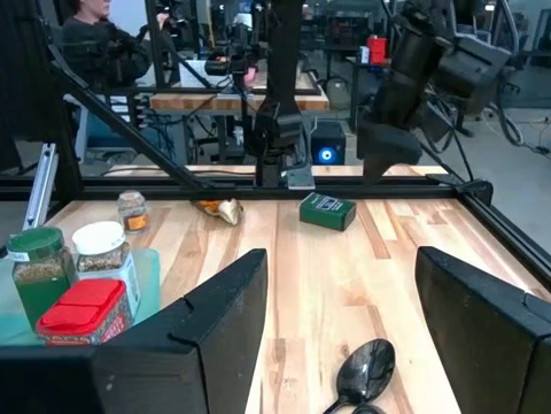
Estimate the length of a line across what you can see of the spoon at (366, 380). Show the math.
Physical span ≈ 4.2 cm
Opposite edges: (340, 370), (384, 388)
Span in the image = √((384 - 340)² + (388 - 370)²) = 48 px
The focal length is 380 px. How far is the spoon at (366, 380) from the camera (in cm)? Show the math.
Depth = focal length · physical span / span in the image = 380 · 4.2 / 48 = 33.2 cm
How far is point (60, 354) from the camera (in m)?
0.035
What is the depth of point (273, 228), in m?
0.618
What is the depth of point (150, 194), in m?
0.695
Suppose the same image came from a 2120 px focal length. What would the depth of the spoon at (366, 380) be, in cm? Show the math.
Depth = focal length · physical span / span in the image = 2120 · 4.2 / 48 = 185.5 cm
